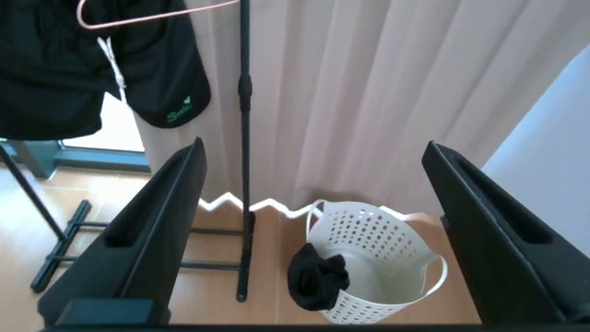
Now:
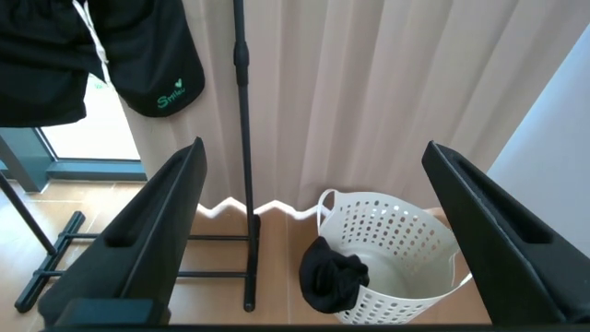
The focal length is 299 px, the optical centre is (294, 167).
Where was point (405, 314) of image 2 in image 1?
[378, 314]
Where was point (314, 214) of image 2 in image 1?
[306, 215]
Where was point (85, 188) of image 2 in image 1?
[91, 176]
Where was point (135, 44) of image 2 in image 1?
[149, 68]
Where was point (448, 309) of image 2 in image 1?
[419, 307]
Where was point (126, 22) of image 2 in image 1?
[142, 49]
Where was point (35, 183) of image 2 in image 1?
[44, 170]
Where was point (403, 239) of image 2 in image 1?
[384, 244]
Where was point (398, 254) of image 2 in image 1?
[379, 257]
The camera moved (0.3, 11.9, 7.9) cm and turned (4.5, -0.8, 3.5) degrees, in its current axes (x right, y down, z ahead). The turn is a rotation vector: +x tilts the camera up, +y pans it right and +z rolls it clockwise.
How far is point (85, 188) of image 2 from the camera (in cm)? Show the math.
In image 1: (91, 176)
Lens distortion: small
Without the rotation = (91, 176) rotated by (-4.5, 0.8, -3.5) degrees = (97, 212)
Shift in y = 212 - 188 = 24 px
Pixels from centre = 212 - 167 = 45 px
Depth = (focal length × move down - pixels from centre × move ahead) / shift = (299 × 11.9 - 45 × 7.9) / 24 = (3558.1 - 355.5) / 24 = 3202.6 / 24 = 133.4 cm
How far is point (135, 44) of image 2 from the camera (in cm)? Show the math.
In image 1: (149, 68)
Lens distortion: small
Without the rotation = (149, 68) rotated by (-4.5, 0.8, -3.5) degrees = (152, 103)
Shift in y = 103 - 44 = 59 px
Pixels from centre = 103 - 167 = -64 px
Depth = (focal length × move down - pixels from centre × move ahead) / shift = (299 × 11.9 - (-64) × 7.9) / 59 = (3558.1 - (-505.6)) / 59 = 4063.7 / 59 = 68.9 cm
